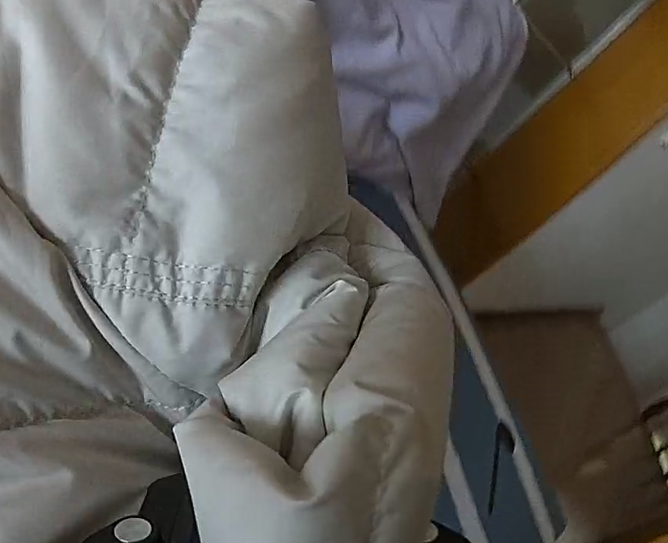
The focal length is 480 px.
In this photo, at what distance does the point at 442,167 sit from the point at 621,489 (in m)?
2.846

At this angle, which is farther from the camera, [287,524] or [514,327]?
[514,327]

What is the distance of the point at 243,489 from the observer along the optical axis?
0.064 metres

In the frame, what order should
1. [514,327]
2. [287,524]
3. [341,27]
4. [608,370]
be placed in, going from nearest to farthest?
1. [287,524]
2. [341,27]
3. [514,327]
4. [608,370]

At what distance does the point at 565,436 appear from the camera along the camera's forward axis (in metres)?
2.246

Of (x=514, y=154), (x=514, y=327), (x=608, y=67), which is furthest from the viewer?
(x=514, y=327)

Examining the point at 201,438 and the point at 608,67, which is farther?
the point at 608,67

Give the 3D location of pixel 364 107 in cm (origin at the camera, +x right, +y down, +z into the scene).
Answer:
(3.7, -18.4, 52.1)

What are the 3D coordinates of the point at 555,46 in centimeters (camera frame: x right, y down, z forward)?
(71.6, -72.2, 130.2)

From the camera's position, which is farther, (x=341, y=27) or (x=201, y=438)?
(x=341, y=27)

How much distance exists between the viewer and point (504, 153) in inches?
63.38

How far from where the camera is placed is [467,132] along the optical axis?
2.187ft

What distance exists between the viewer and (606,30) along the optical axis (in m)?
1.265

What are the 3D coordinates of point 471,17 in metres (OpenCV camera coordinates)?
(0.171, -0.305, 0.506)

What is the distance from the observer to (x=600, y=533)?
2.038 m

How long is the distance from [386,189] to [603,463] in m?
2.675

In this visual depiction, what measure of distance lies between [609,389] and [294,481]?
3.631 metres

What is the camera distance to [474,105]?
0.625m

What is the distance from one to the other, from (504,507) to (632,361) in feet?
11.247

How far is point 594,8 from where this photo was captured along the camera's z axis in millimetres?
1177

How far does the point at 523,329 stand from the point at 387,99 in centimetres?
225.9

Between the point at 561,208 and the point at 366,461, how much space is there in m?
1.600

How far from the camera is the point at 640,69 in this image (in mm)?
1215
